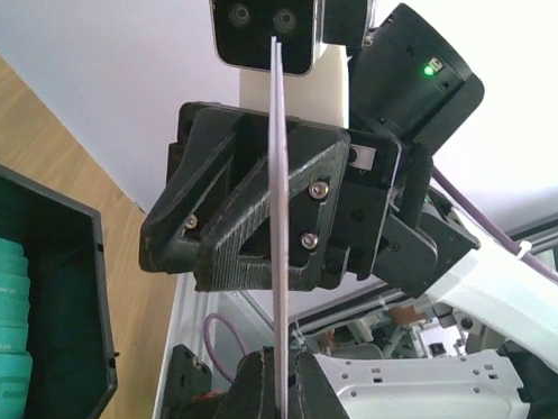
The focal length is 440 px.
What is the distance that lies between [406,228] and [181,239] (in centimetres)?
15.2

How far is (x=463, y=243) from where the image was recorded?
279mm

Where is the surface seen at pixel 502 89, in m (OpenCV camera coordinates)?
(0.279, -0.150, 0.550)

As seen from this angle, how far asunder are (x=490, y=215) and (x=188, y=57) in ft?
1.647

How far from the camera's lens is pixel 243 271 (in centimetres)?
13.3

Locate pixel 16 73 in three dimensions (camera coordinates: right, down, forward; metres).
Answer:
(-0.271, -0.140, 0.453)

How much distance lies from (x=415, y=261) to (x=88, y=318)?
0.749 feet

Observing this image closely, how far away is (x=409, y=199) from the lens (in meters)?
0.251

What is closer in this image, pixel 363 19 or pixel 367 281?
pixel 363 19

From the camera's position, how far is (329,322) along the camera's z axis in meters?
0.776

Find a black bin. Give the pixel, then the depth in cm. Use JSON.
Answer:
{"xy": [91, 284], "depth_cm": 32.2}

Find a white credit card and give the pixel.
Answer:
[279,171]

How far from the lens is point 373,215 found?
18.8cm

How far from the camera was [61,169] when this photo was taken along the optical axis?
45.5cm

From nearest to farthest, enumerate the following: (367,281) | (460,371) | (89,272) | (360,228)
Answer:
1. (360,228)
2. (89,272)
3. (460,371)
4. (367,281)

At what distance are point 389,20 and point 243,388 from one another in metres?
0.225

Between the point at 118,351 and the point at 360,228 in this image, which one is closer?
the point at 360,228

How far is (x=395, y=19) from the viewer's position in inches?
9.30

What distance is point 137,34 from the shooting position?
0.482 meters
